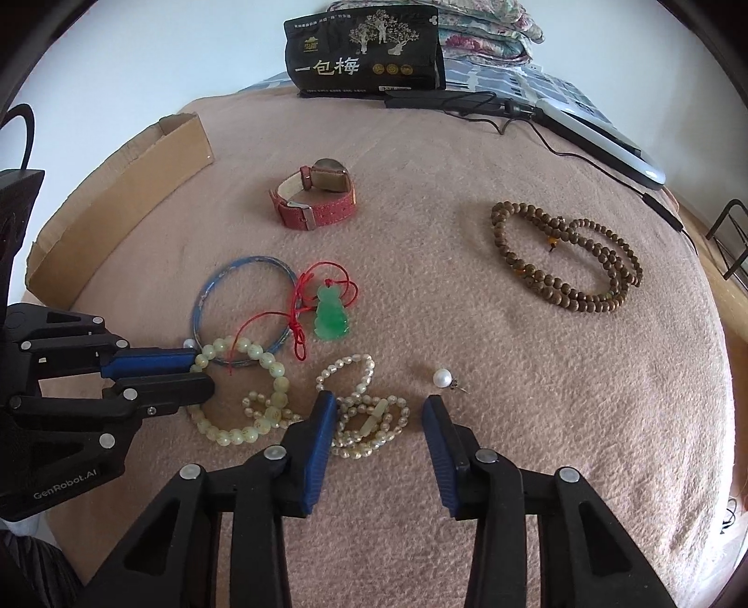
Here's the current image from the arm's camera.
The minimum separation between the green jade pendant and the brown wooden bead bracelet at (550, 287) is 9 centimetres.
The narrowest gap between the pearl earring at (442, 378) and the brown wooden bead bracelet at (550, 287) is 7 centimetres.
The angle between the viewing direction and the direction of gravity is 33 degrees.
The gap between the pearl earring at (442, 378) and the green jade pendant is 5 centimetres.
